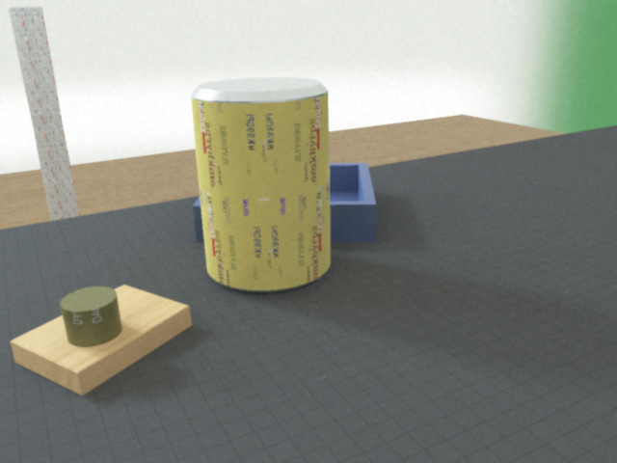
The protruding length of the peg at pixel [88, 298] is 18 mm.
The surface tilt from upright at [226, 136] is 0°.
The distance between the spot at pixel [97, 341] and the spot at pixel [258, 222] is 96 mm.
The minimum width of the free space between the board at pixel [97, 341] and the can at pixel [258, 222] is 36 mm.
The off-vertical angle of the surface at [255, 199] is 0°.
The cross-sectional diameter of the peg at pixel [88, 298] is 24 mm.
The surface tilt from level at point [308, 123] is 90°.
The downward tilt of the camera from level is 21°.
